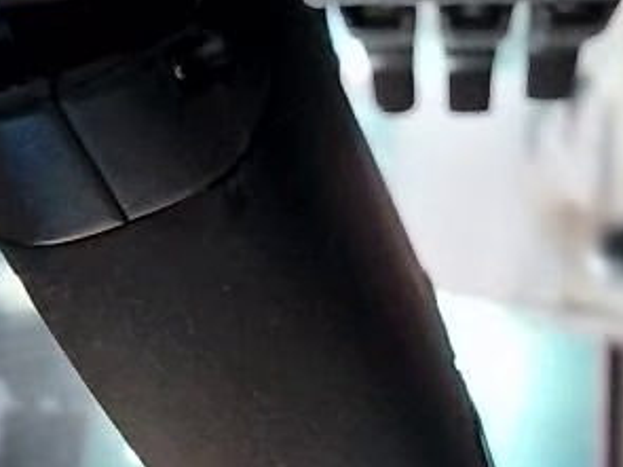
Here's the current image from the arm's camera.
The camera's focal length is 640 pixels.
Prompt: Give the depth of pixel 267,197 relative to the camera. (Unit: centimeters)
Response: 6

Prompt: what is distance of pixel 307,326 to the camera
(Unit: centimeters)
Response: 7

Prompt: Find the distance between pixel 395,227 and the camera. (Unit: centimeters)
Response: 8

Prompt: Work out how far pixel 389,290 is from the camera's viewpoint. (Unit: centimeters)
Response: 7

Prompt: Estimate the true distance between pixel 277,75 and pixel 260,459. (Unit: centimeters)
Response: 4

